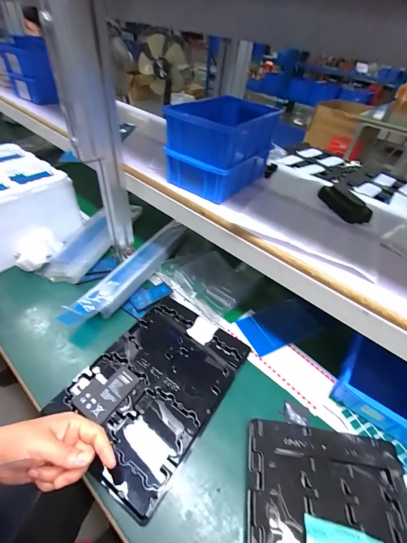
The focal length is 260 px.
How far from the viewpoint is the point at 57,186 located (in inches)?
22.46

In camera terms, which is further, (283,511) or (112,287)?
(112,287)

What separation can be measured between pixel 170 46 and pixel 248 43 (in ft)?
4.520

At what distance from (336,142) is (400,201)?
224.2 centimetres

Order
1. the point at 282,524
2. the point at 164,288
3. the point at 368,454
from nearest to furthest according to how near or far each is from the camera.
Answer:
the point at 282,524, the point at 368,454, the point at 164,288

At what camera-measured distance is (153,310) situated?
52.9 cm

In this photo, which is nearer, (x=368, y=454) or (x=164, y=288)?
(x=368, y=454)

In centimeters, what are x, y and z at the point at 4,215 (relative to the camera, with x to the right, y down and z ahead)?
(-41.1, -11.6, 52.7)

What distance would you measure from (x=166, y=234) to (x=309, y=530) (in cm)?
60.2

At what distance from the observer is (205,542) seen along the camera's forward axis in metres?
0.313

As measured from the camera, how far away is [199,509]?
0.334 metres

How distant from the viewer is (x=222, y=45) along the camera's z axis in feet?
1.838

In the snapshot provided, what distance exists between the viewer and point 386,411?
15.55 inches

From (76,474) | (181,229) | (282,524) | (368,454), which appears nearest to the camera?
(76,474)

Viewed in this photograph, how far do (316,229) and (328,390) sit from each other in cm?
28.7

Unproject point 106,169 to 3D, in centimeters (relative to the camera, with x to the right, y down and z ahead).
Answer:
(-18.8, -19.8, 49.6)

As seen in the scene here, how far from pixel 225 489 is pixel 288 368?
21.7 cm

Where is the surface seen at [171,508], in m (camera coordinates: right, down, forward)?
(-0.041, 0.308, 0.332)

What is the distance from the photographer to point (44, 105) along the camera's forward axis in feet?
2.311

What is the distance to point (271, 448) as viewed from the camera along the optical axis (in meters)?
0.364

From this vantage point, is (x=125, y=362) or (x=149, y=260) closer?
(x=125, y=362)

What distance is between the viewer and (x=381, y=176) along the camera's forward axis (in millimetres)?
681

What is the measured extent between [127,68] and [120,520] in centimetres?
275.7
